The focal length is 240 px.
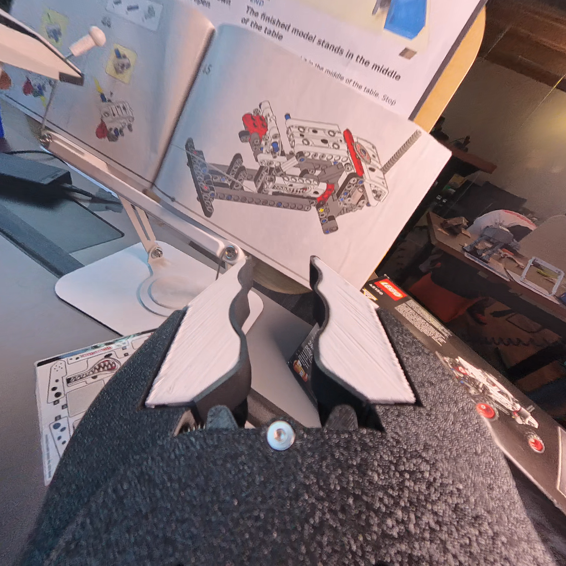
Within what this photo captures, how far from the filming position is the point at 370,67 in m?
0.155

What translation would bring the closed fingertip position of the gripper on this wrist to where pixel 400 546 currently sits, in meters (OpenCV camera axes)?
(0.019, 0.057, -0.114)

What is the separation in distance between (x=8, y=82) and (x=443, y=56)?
34.7cm

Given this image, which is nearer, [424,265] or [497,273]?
[497,273]

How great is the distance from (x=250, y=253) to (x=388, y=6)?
0.591ft

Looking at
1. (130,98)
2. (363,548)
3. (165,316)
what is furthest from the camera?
(165,316)

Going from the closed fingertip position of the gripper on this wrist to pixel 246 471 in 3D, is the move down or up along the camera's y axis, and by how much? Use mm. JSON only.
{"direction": "down", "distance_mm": 51}

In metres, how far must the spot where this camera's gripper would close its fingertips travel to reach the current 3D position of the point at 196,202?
0.081

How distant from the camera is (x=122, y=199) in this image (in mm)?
265

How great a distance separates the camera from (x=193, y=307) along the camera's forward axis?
9.4 centimetres

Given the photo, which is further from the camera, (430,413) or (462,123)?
(462,123)

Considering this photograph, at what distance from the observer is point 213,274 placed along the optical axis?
15.14 inches

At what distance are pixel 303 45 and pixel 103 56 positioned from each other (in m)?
0.158

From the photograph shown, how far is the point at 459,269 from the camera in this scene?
4.572 feet

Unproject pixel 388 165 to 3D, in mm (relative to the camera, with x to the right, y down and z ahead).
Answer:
(71, -79, 160)

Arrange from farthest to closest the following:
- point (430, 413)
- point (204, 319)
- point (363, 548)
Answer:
1. point (204, 319)
2. point (430, 413)
3. point (363, 548)

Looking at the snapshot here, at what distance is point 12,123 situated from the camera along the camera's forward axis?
0.517 meters

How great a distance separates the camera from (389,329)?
0.084 metres

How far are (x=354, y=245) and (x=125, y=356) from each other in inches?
9.90

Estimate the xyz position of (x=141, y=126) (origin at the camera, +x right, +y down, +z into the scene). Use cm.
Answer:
(-11.2, -12.4, 18.9)

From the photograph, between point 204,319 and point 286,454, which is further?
point 204,319

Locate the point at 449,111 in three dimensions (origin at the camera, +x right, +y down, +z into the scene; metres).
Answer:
(1.891, -1.942, 2.694)

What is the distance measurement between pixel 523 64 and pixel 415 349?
411.1cm

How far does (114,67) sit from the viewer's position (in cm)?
18.6

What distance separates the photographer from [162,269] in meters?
0.353

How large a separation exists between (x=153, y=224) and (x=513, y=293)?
1.691 metres

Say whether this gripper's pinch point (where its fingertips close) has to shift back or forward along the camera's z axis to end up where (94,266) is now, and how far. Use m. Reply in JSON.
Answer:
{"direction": "forward", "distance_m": 0.167}
